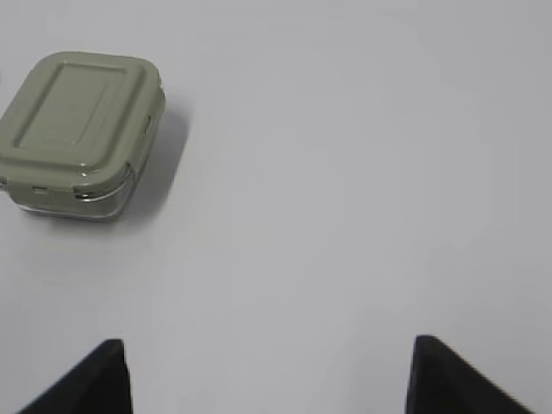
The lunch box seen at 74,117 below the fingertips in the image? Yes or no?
No.
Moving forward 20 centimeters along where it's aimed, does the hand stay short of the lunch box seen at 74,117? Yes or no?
Yes.
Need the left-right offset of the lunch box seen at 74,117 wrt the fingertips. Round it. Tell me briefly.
Roughly 13 centimeters to the left for the lunch box seen at 74,117.
